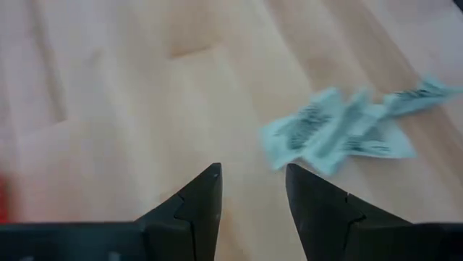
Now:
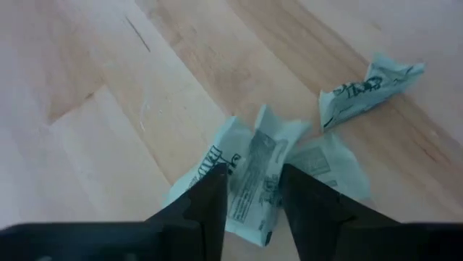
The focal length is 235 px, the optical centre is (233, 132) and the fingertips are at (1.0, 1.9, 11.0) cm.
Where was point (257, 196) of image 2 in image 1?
[339, 145]
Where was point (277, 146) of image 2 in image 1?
[363, 117]
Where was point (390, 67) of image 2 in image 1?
[435, 85]
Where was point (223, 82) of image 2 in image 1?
[313, 64]
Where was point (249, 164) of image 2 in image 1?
[339, 123]
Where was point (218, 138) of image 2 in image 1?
[318, 98]
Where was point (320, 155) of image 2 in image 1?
[379, 132]
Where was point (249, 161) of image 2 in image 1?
[340, 121]
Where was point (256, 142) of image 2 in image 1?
[350, 110]
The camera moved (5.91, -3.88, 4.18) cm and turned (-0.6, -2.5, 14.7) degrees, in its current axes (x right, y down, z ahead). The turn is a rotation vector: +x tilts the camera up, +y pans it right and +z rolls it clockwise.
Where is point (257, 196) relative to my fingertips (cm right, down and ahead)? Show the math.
Same point in image 1: (339, 145)
Lens distortion: small
With the camera's turn undone = (339, 145) rotated by (0.6, 2.5, -14.7) degrees = (351, 114)
Disparity in x = 351 - 257 = 94 px
Pixels from centre = 351 - 233 = 118 px
Depth = (focal length × move right - pixels from centre × move ahead) / disparity = (235 × 5.91 - 118 × 4.18) / 94 = (1388.85 - 493.24) / 94 = 895.61 / 94 = 9.5 cm
Right of the camera = (x - centre x) × depth / focal length = (257 - 233) × 9.5 / 235 = 1.0 cm
Down from the camera = (y - centre y) × depth / focal length = (196 - 132) × 9.5 / 235 = 2.6 cm
Offset = (right, down, depth) - fingertips = (1.0, 2.6, 9.5) - (1.0, 1.9, 11.0) = (0.0, 0.7, -1.5) cm
Between the fingers? yes
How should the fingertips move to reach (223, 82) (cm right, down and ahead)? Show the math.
Same point in image 1: (313, 64)
Lens distortion: small
With the camera's turn undone = (313, 64) rotated by (0.6, 2.5, -14.7) degrees = (304, 41)
Disparity in x = 304 - 223 = 81 px
Pixels from centre = 304 - 233 = 71 px
Depth = (focal length × move right - pixels from centre × move ahead) / disparity = (235 × 5.91 - 71 × 4.18) / 81 = (1388.85 - 296.78) / 81 = 1092.07 / 81 = 13.5 cm
Right of the camera = (x - centre x) × depth / focal length = (223 - 233) × 13.5 / 235 = -0.6 cm
Down from the camera = (y - centre y) × depth / focal length = (82 - 132) × 13.5 / 235 = -2.9 cm
Offset = (right, down, depth) - fingertips = (-0.6, -2.9, 13.5) - (1.0, 1.9, 11.0) = (-1.6, -4.8, 2.5) cm
Between the fingers? no
